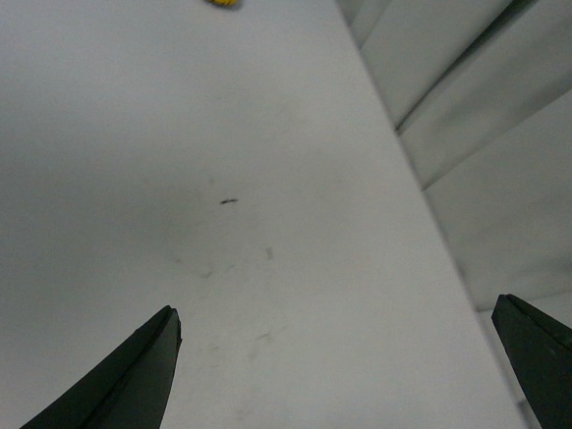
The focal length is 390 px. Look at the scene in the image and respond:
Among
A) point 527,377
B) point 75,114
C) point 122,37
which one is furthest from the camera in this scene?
point 122,37

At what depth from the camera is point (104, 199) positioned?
28.1 cm

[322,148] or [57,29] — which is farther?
[322,148]

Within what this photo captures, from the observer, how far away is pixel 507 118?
354mm

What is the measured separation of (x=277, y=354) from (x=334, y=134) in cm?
24.8

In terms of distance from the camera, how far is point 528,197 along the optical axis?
13.08 inches

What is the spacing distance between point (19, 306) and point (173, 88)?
0.723 ft

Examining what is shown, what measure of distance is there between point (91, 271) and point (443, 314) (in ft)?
1.03

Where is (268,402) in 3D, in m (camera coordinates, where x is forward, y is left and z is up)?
(0.266, 0.012, -0.129)

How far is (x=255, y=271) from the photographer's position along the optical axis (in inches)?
12.17

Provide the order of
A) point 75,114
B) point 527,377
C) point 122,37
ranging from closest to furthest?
point 527,377, point 75,114, point 122,37

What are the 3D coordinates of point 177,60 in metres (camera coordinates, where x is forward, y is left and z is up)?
(0.377, 0.104, 0.148)

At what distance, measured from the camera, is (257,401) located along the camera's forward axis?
0.26m

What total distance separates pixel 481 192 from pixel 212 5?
0.35 metres

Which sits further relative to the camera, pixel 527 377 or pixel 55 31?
pixel 55 31

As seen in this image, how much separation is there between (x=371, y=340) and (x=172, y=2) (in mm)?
390

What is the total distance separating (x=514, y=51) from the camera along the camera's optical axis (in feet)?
1.10

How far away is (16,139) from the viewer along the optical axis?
273 millimetres

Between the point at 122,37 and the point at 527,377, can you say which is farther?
the point at 122,37

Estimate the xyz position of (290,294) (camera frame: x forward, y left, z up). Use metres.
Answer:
(0.314, -0.004, -0.064)

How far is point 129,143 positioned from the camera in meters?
0.31

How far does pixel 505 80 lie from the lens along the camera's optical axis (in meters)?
0.35

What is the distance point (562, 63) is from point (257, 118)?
262 millimetres
